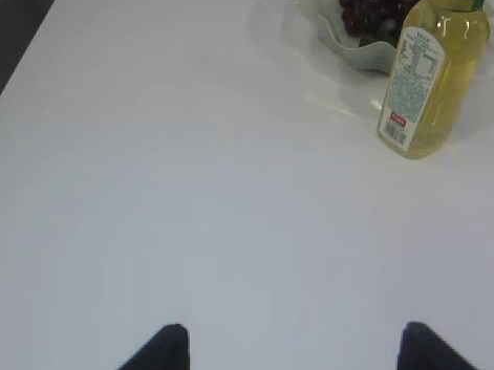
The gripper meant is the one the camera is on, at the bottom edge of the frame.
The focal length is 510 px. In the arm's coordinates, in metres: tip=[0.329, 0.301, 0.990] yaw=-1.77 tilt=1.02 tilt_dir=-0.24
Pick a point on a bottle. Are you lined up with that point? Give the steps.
Bottle: at (431, 74)
Spot straight below the gripper: below the picture
Error right in the picture: about 0.120 m
Error up in the picture: about 0.291 m
Picture right, in the arm's axes = (cos(yaw), sin(yaw)) = (cos(-1.77), sin(-1.77)) = (-0.198, -0.980)
Picture up, in the arm's axes = (-sin(yaw), cos(yaw)) = (0.980, -0.198)
Move = error right * picture right + error up * picture up = 0.120 * (-0.198, -0.980) + 0.291 * (0.980, -0.198) = (0.261, -0.175) m
New position = tip + move = (0.329, 0.301) + (0.261, -0.175) = (0.590, 0.126) m
Length of the move = sqrt(0.261^2 + (-0.175)^2) = 0.314 m
Lined up (within 0.02 m)? 0.314 >= 0.02, so no
